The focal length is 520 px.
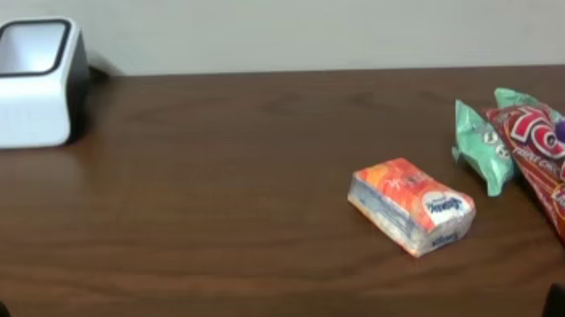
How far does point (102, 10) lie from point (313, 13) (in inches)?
9.27

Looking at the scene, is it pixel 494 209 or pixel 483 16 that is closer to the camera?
pixel 494 209

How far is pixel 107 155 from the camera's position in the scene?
464 millimetres

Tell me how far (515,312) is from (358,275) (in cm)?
9.3

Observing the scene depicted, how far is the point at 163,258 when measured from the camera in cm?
35.1

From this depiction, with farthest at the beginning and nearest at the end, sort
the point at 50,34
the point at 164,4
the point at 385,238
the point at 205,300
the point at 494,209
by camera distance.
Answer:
the point at 164,4 → the point at 50,34 → the point at 494,209 → the point at 385,238 → the point at 205,300

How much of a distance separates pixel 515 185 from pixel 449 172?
0.05m

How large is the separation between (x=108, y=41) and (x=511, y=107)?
430 mm

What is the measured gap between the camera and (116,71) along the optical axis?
0.61 metres

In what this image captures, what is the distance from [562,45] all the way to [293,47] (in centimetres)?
31.4

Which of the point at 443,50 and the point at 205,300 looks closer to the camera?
the point at 205,300

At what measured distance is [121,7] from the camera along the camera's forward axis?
1.880ft

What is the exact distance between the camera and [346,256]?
35.2 cm

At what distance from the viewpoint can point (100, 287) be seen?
0.33m

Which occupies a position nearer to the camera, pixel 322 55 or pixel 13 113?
pixel 13 113

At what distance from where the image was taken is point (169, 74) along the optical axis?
2.023ft

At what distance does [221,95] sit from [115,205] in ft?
0.68

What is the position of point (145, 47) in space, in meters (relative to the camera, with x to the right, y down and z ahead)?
(-0.159, -0.129, 0.598)

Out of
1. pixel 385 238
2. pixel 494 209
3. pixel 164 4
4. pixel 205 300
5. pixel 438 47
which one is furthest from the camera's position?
pixel 438 47

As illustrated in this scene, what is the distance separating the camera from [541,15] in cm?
59.5

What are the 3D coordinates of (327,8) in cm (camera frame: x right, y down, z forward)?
(5.0, -16.7, 58.2)

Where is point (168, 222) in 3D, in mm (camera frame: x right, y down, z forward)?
(-85, 47, 383)

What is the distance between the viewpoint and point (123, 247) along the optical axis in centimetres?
36.1
